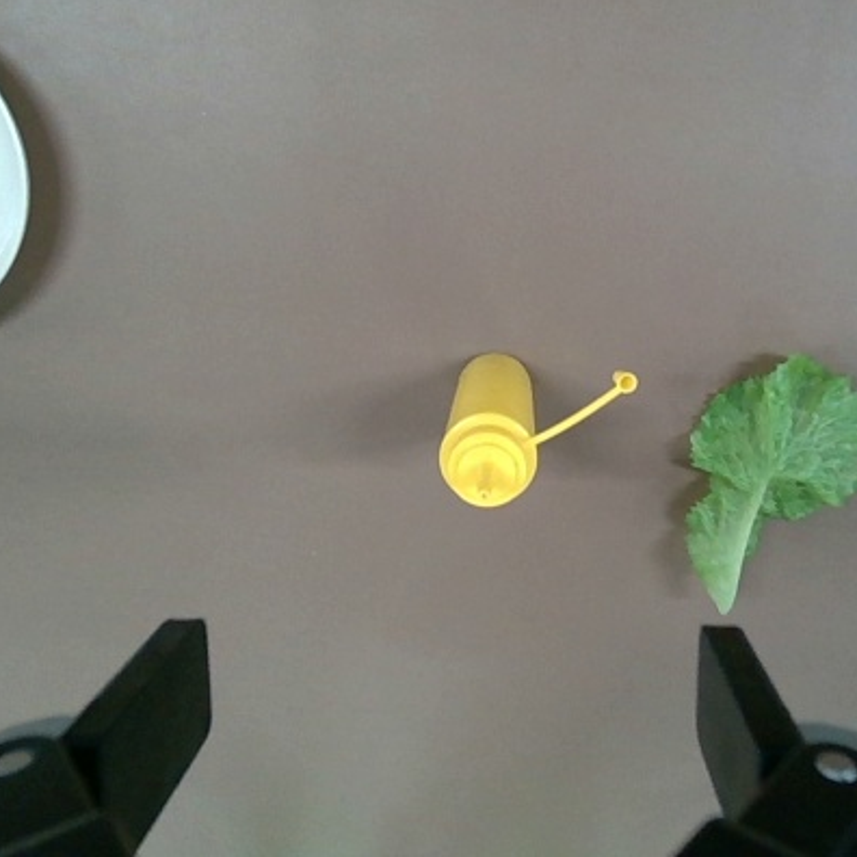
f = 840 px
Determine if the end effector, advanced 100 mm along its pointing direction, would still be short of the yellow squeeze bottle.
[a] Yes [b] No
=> [a] Yes
